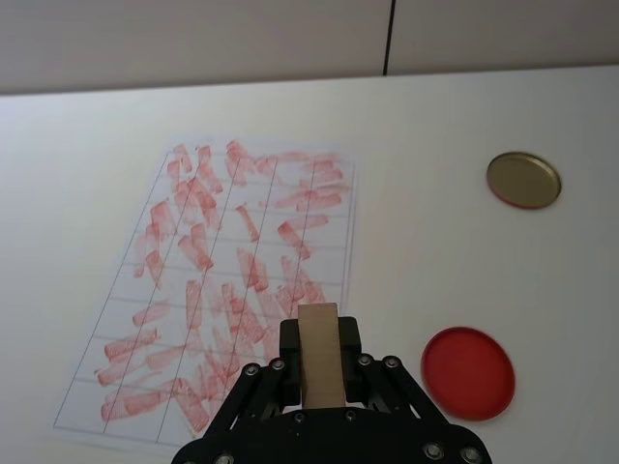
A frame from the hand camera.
Query: Is the brass-coloured disc at (522, 179) small enough across to fit a 4 cm opening?
Result: No.
Query: How much distance lies between the flat red dish at (469, 371) and the stamp at (318, 356), point to point (centimetres)? Leave out the unit.
Result: 17.3
Query: Check which of the stamp at (318, 356) and the flat red dish at (469, 371) is farther from the camera.
Result: flat red dish
Query: Range to the brass-coloured disc at (522, 179) (centimetres)? Leave out the unit.
Result: 35.9
